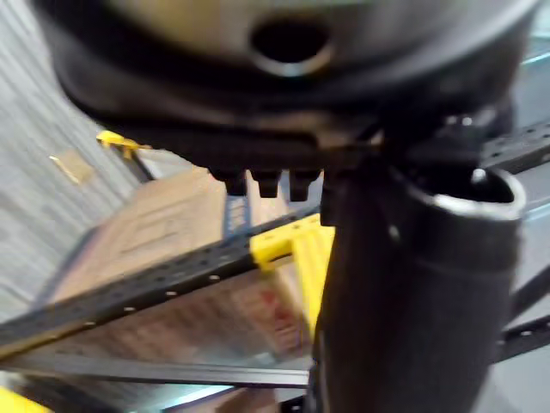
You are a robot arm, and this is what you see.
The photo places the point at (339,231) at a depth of 68 mm.
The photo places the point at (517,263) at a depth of 42 mm.
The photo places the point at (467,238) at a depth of 41 mm.
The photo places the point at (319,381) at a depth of 81 mm.
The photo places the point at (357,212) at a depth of 58 mm.
